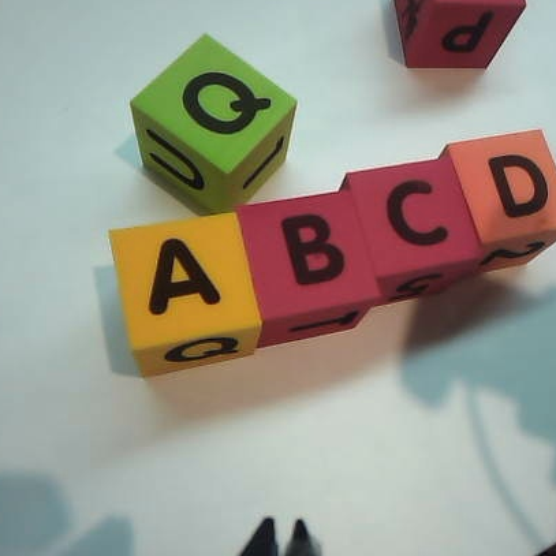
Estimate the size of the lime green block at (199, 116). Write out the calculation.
Real span ≈ 6.8 cm
Opposite edges: (152, 82), (273, 171)
Span in the image = √((273 - 152)² + (171 - 82)²) = 150 px
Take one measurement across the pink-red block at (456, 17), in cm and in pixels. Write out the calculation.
Real span ≈ 6.7 cm
Opposite edges: (398, 17), (518, 17)
Span in the image = 518 - 398 = 120 px
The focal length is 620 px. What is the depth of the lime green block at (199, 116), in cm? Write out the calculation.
Depth = focal length × real span / span in the image = 620 × 6.8 / 150 = 28.1 cm
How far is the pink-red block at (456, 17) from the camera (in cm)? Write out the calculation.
Depth = focal length × real span / span in the image = 620 × 6.7 / 120 = 34.6 cm
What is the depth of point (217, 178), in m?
0.266
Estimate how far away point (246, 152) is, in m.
0.263
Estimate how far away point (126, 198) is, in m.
0.298
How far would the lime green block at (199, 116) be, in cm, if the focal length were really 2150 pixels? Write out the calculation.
Depth = focal length × real span / span in the image = 2150 × 6.8 / 150 = 97.5 cm
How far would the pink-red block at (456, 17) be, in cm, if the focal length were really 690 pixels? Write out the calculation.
Depth = focal length × real span / span in the image = 690 × 6.7 / 120 = 38.5 cm
